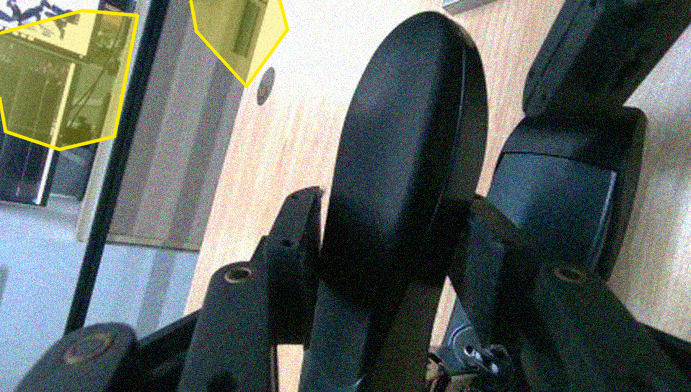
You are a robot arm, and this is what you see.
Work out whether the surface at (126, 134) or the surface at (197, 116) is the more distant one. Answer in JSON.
{"answer": "surface at (197, 116)"}
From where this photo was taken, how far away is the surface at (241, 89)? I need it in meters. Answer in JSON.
{"answer_m": 1.488}
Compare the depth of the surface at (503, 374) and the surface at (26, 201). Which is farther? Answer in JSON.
{"answer": "surface at (26, 201)"}
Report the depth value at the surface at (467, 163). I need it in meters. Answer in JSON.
{"answer_m": 0.070}
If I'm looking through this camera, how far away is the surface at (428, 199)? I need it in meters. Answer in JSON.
{"answer_m": 0.067}
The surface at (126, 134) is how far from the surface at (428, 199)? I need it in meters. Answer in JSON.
{"answer_m": 1.116}
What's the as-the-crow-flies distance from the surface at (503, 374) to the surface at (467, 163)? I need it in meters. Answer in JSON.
{"answer_m": 0.092}
